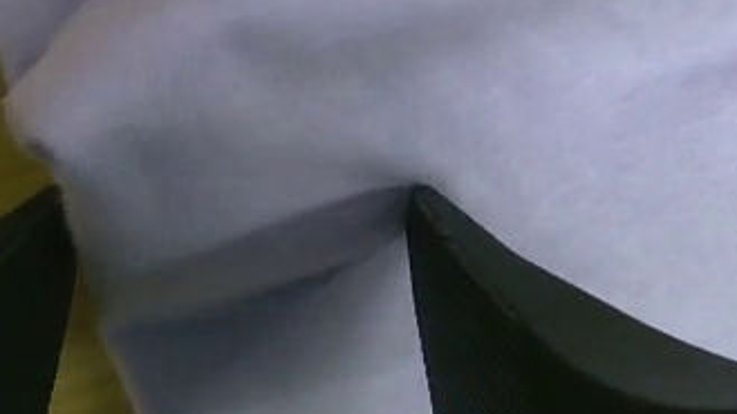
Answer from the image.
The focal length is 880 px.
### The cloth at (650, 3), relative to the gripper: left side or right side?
Aligning the TCP with the cloth at (650, 3) requires a shift to the right.

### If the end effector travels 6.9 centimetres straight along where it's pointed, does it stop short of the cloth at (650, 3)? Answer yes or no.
No.

